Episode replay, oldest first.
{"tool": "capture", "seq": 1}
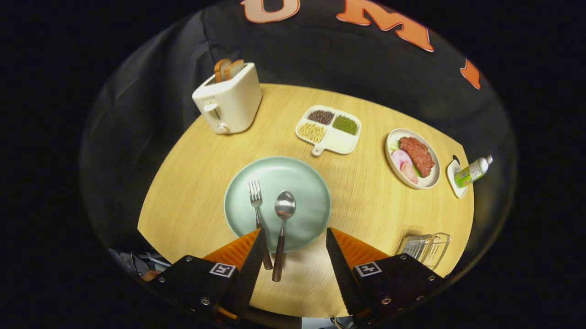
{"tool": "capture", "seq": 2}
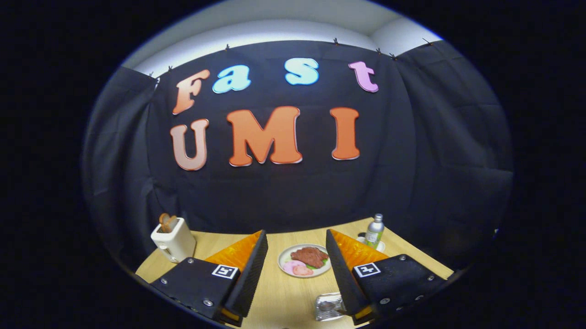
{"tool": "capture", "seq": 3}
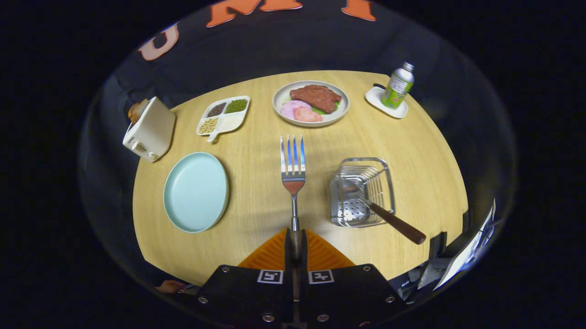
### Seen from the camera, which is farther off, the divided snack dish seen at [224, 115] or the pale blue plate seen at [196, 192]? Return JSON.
{"result": "divided snack dish"}

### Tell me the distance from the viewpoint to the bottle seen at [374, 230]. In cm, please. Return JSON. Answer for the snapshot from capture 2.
{"result_cm": 43.6}

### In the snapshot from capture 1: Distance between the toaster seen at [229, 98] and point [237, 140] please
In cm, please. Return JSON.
{"result_cm": 15.9}

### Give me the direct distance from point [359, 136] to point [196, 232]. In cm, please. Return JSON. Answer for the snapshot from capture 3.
{"result_cm": 43.7}

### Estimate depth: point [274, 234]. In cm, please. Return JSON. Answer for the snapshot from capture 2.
{"result_cm": 70.1}

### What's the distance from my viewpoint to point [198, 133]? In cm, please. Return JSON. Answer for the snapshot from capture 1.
{"result_cm": 42.9}

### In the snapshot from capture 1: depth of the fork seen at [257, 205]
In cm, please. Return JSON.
{"result_cm": 30.0}

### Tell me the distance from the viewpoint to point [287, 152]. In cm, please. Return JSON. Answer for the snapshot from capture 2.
{"result_cm": 63.0}

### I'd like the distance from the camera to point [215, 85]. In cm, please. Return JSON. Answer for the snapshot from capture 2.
{"result_cm": 54.1}

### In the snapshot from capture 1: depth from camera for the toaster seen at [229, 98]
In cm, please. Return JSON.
{"result_cm": 27.8}

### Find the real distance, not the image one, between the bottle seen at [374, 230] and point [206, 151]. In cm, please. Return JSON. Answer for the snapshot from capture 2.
{"result_cm": 80.3}

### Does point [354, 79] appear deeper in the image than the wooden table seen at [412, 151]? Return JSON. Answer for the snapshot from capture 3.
{"result": true}

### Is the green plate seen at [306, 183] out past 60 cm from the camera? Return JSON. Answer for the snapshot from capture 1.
{"result": false}

